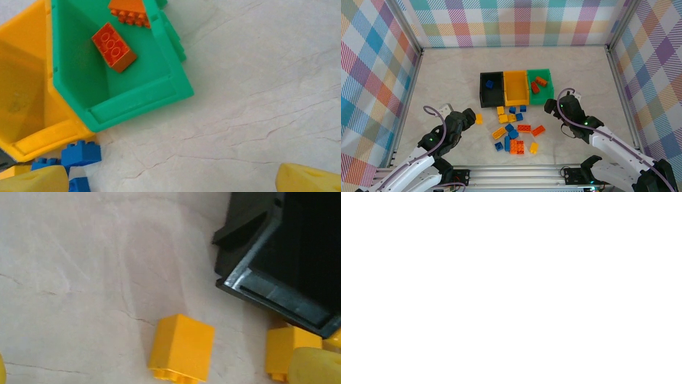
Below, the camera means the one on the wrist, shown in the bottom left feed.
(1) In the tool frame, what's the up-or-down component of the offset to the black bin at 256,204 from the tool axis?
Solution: Up by 0.8 cm
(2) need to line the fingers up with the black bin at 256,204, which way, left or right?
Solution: Right
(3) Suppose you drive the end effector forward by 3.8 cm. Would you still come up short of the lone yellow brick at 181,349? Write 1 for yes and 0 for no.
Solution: 1
